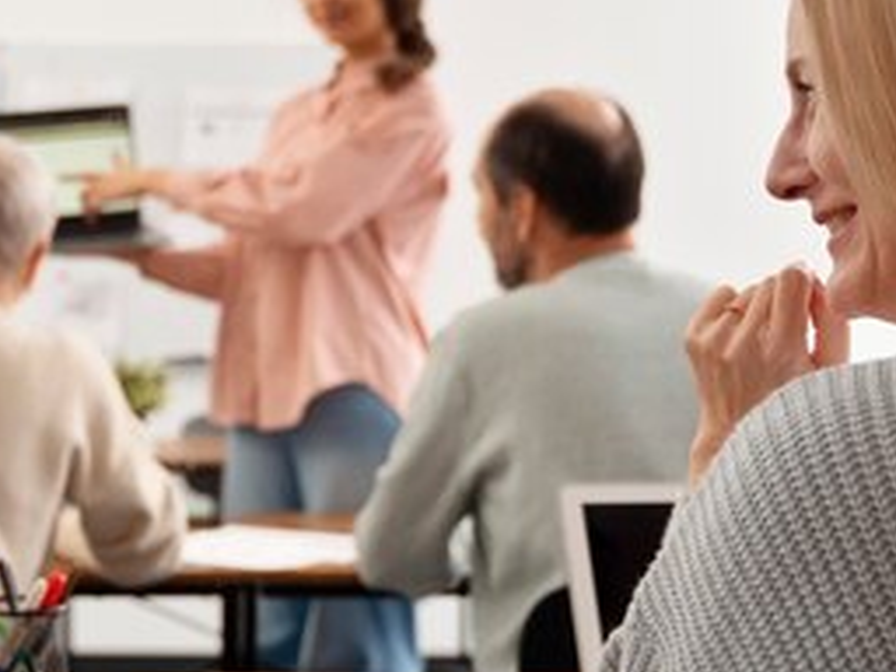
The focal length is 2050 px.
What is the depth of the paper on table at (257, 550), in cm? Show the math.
Opposite edges: (181, 544), (357, 551)
Physical size ≈ 27.7 cm
Size in pixels = √((357 − 181)² + (551 − 544)²) = 176 px
Distance from the camera = focal length × physical size / size in pixels = 2050 × 27.7 / 176 = 322.6 cm
